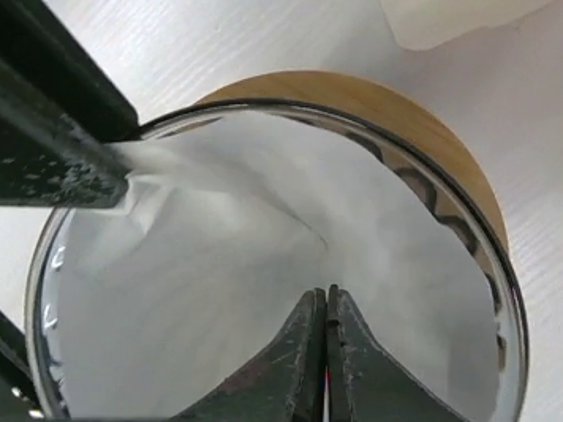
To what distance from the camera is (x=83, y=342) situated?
0.137 m

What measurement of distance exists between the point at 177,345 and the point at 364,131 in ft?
0.208

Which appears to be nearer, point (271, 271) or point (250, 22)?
point (271, 271)

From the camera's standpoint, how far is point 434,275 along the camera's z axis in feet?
0.412

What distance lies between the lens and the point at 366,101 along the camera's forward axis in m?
0.171

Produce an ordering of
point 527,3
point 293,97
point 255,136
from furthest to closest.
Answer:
point 527,3, point 293,97, point 255,136

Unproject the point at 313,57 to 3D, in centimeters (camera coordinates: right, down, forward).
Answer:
(1.7, -7.6, 31.0)

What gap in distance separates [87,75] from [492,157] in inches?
9.15

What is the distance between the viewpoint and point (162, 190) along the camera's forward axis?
0.129 meters

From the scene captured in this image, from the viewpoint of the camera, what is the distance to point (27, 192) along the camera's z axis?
0.382 feet

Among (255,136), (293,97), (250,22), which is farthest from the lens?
(250,22)

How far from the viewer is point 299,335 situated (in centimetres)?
10.9

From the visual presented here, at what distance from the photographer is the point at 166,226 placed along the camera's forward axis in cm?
13.3

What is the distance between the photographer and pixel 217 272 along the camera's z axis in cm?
13.8

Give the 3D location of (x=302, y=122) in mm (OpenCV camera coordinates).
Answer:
(4, -17, 119)

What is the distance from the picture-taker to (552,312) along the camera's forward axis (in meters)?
0.313

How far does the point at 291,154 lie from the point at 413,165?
0.079 ft

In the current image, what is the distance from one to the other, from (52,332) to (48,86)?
0.052m

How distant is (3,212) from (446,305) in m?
0.301

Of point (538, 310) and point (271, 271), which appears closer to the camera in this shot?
point (271, 271)

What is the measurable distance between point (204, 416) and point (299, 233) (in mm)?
64

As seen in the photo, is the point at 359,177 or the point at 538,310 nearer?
the point at 359,177

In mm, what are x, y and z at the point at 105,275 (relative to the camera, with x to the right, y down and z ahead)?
(-37, 14, 135)
